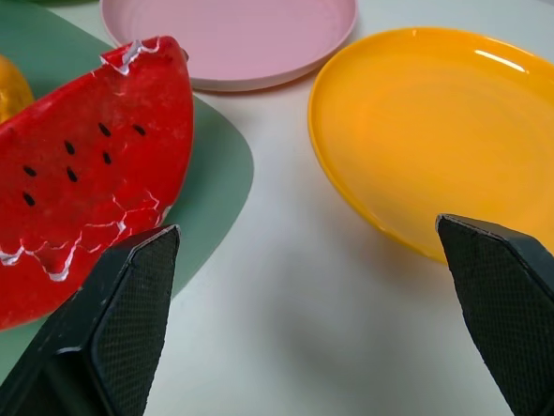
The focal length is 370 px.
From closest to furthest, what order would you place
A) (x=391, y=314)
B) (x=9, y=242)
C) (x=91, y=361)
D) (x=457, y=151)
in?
(x=91, y=361) < (x=9, y=242) < (x=391, y=314) < (x=457, y=151)

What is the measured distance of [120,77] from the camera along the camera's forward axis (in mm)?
147

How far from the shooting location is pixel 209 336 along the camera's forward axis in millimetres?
179

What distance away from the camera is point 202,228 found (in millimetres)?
209

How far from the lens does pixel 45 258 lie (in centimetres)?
15.2

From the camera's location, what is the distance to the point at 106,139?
15.6 centimetres

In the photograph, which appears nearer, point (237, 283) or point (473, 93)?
point (237, 283)

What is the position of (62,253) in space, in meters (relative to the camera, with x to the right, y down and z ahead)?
(-0.093, 0.019, 0.157)

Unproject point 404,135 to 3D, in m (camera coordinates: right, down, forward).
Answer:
(0.088, -0.050, 0.256)

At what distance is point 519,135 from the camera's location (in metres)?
0.27

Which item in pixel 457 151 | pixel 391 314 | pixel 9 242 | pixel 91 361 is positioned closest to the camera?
pixel 91 361

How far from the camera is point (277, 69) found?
10.97 inches

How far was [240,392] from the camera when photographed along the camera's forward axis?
167 millimetres

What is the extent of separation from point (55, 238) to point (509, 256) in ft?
0.53

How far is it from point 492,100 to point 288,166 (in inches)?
6.77

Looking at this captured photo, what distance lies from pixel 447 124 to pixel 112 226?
231mm

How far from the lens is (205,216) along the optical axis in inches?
8.41

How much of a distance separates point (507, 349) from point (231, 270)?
144mm

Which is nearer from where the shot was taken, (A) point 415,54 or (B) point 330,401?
(B) point 330,401

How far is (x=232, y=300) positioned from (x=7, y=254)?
0.10m

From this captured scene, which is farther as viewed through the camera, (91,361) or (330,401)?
(330,401)

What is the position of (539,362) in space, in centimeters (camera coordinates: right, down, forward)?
(4.6, 2.7, 6.4)

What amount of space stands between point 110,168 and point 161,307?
9.9 cm
